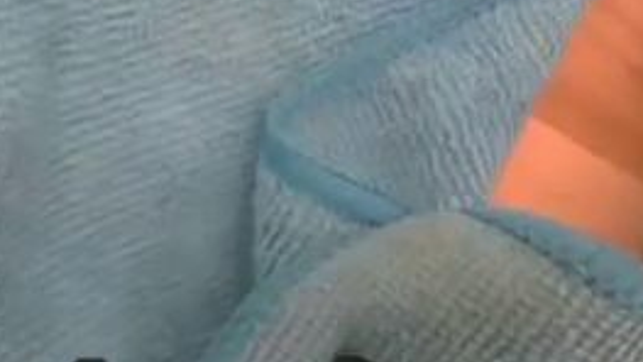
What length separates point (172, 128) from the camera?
13.0cm

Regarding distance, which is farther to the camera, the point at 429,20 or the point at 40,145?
the point at 429,20

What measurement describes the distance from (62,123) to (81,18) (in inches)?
0.64

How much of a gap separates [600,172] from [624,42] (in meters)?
0.03

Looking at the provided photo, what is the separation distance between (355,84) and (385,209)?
2.3 cm

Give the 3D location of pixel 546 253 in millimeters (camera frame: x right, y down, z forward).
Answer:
(30, 10, 118)

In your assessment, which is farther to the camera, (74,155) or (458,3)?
(458,3)

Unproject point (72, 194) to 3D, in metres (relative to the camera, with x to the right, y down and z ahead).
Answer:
(-0.040, 0.002, 0.123)

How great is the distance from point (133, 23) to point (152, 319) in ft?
0.16

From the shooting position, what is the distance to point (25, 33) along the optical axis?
0.378 feet

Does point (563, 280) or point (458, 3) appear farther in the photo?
point (458, 3)

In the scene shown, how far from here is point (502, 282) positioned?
0.388ft

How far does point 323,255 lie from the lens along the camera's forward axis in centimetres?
12.1

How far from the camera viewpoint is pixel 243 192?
138mm

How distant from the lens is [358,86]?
0.461ft

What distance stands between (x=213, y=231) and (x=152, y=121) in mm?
22

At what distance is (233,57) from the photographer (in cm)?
13.3

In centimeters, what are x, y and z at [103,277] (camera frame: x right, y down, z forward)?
(-3.6, 1.6, 12.8)

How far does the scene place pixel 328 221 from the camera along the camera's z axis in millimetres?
129

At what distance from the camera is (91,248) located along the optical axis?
126 millimetres

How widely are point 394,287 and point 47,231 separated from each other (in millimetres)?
54
